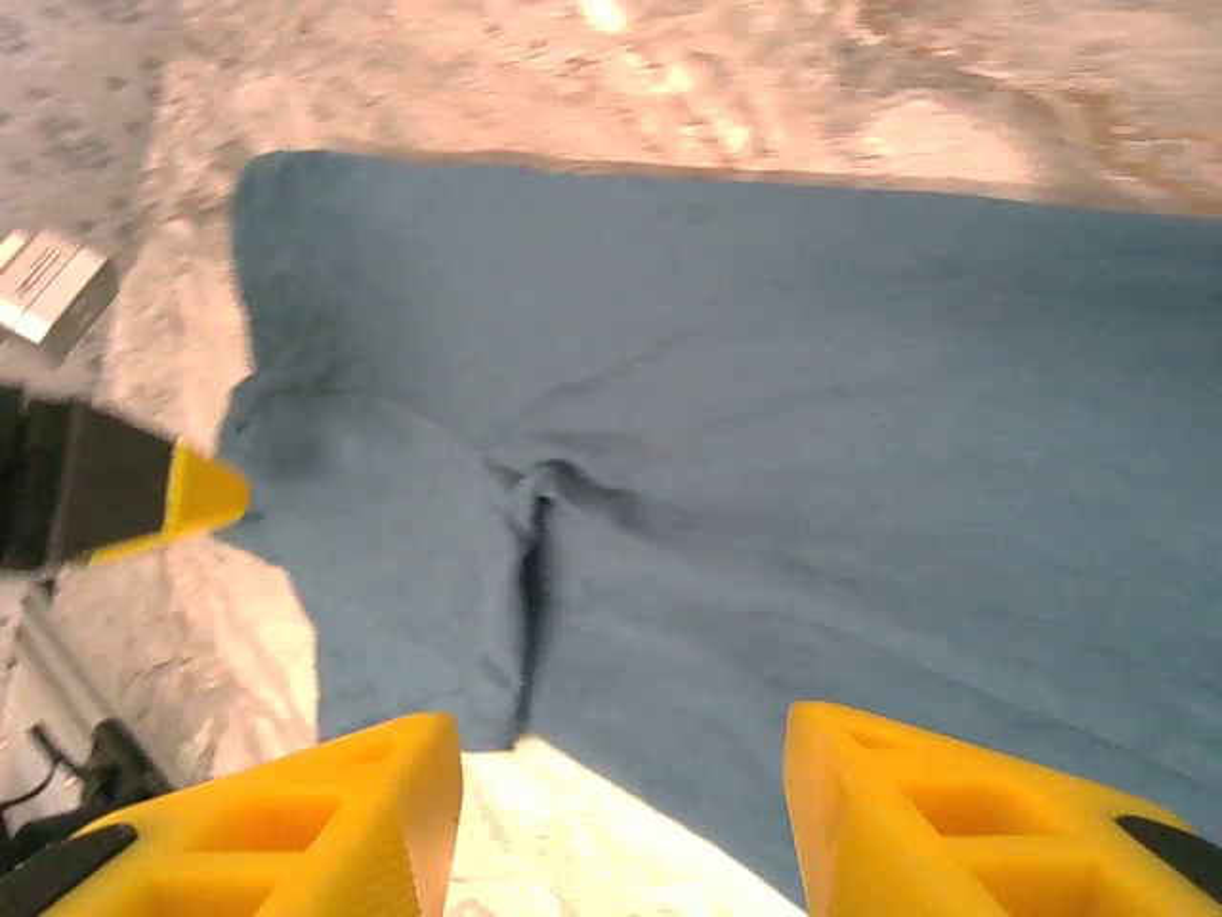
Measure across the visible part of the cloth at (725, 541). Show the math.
Actual size ≈ 21.7 cm
Edge pixels: (706, 837), (750, 183)
Size in the image = √((750 - 706)² + (837 - 183)²) = 655 px
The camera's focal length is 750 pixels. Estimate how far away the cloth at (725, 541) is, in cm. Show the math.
Distance = focal length × actual size / size in the image = 750 × 21.7 / 655 = 24.8 cm
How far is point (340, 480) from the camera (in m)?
0.377
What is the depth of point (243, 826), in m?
0.070
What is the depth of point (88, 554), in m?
0.256
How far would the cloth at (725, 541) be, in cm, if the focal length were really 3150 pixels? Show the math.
Distance = focal length × actual size / size in the image = 3150 × 21.7 / 655 = 104.4 cm
